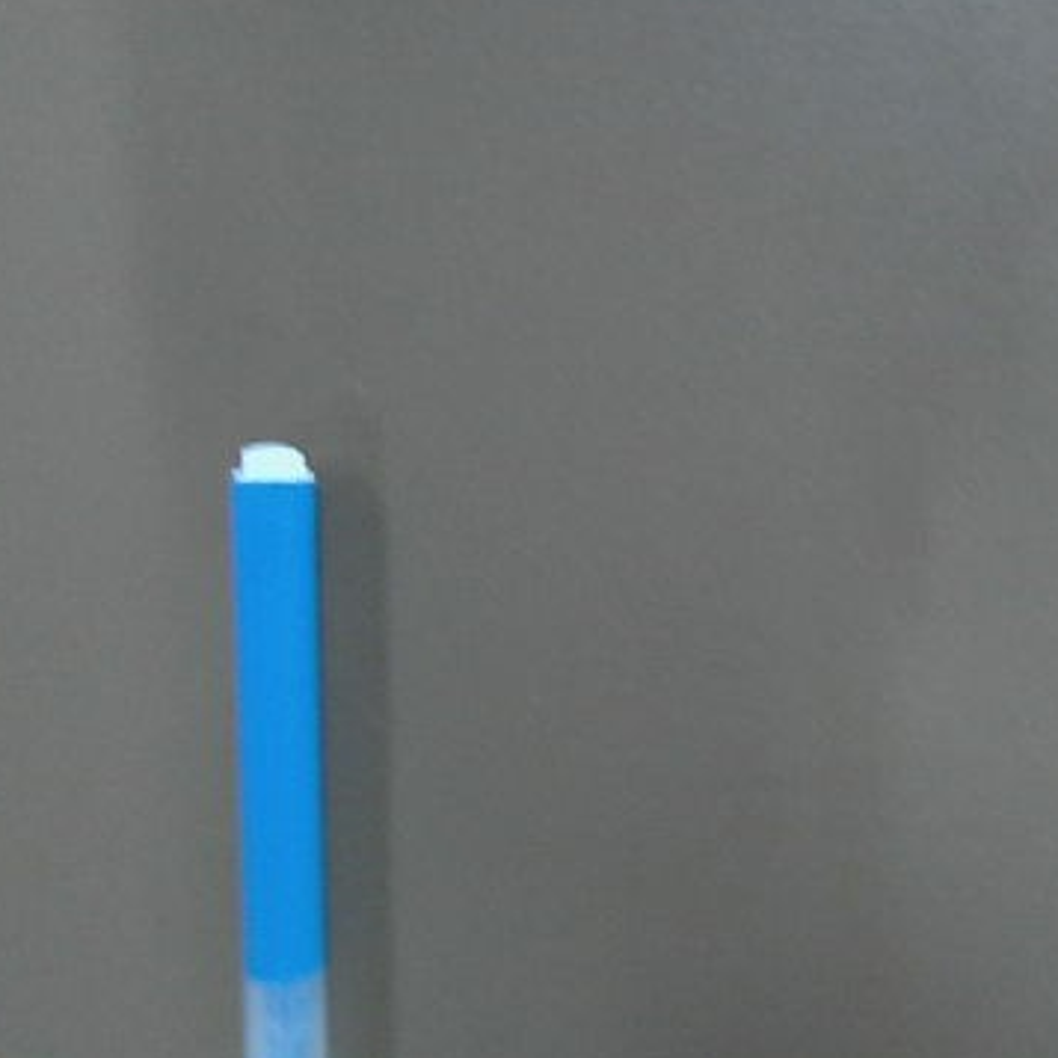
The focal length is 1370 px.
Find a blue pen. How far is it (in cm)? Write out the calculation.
Location: (274, 484)
Edge pixels: (242, 811), (322, 809)
Span in the image = √((322 - 242)² + (811 - 809)²) = 80 px
Physical span ≈ 1.4 cm
Depth = focal length × physical span / span in the image = 1370 × 1.4 / 80 = 24.0 cm
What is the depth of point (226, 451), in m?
0.259
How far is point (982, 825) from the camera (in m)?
0.249
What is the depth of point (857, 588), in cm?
25.0
